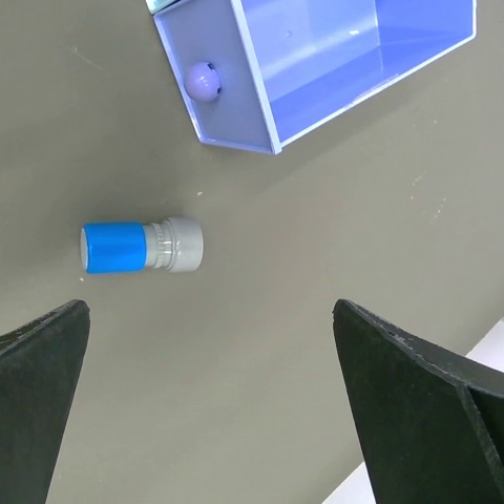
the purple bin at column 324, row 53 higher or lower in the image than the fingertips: higher
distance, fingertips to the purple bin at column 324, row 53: 217 mm
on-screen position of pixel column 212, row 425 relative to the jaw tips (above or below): below
